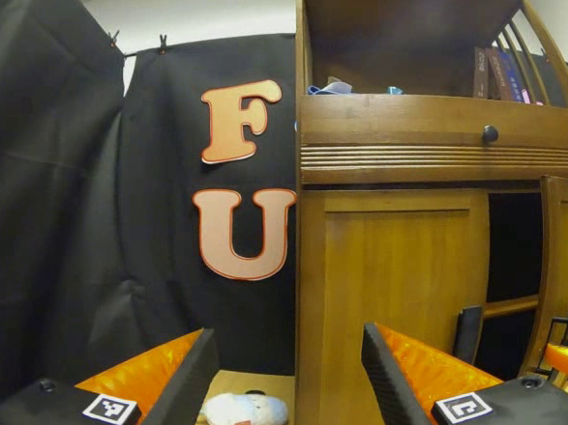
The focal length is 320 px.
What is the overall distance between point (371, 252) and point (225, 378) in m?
0.797

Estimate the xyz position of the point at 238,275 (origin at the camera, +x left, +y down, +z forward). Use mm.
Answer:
(137, 219, 912)

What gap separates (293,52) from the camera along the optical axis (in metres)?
0.961

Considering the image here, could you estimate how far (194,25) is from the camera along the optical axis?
1.719 meters

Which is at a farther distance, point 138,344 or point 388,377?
point 138,344

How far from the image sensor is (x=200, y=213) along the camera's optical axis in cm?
93.7

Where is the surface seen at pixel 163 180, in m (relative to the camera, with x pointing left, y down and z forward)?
(0.406, -0.119, 0.976)

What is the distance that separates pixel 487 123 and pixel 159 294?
1019 millimetres

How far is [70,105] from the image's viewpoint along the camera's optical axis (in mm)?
714

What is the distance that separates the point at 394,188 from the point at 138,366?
1.238 ft

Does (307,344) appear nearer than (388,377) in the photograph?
No

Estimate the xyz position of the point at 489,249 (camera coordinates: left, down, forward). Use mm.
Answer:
(-301, 68, 382)

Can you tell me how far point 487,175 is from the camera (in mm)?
369

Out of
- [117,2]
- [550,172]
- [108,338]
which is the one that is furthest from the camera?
[117,2]

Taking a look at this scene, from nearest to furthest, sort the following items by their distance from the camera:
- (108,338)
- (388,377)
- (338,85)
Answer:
(388,377), (338,85), (108,338)

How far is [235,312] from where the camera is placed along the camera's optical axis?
3.062 ft

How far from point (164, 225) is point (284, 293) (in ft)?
1.511

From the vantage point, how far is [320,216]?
0.412m

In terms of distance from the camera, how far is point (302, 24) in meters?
0.497

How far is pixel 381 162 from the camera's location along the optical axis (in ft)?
1.293

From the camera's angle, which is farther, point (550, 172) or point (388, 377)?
point (550, 172)

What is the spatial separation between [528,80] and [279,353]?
45.38 inches

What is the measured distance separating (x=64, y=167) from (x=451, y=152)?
910mm
